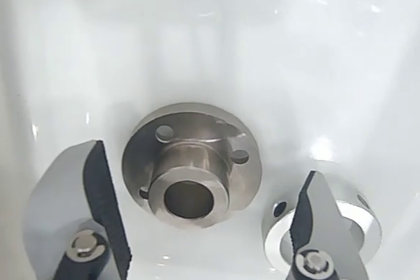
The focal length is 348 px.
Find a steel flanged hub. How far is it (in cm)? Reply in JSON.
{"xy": [192, 174], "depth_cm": 11.8}
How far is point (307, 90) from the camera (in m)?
0.125
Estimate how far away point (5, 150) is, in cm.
14.0
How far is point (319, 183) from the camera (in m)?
0.125
